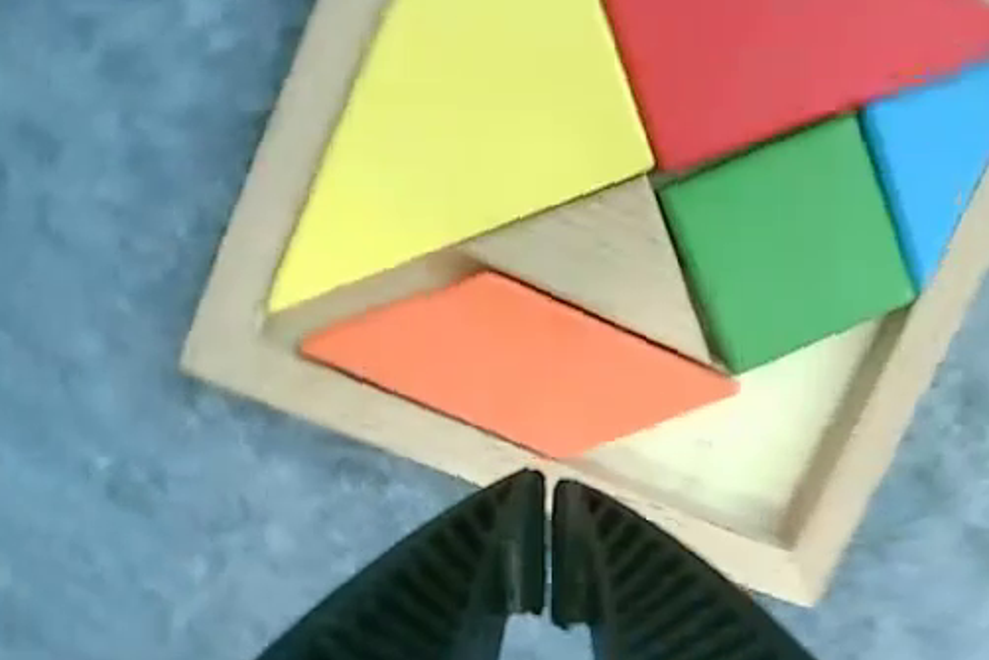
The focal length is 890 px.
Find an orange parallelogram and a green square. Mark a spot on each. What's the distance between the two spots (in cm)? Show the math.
Orange parallelogram: pixel (515, 361), depth ~ 15.2 cm
Green square: pixel (791, 233), depth ~ 15.0 cm
Gap in the image plane ~ 5.2 cm
Depth gap = 15.2 - 15.0 = 0.2 cm
Straight-line distance = sqrt(gap in the image plane**2 + depth gap**2) = sqrt(5.2**2 + 0.2**2) = 5.2 cm
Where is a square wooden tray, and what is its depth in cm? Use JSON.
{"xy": [288, 115], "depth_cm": 14.3}
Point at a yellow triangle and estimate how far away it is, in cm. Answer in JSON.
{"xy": [475, 75], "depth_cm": 14.1}
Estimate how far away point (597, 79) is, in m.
0.142
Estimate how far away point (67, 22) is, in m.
0.143
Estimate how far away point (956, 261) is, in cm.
15.4
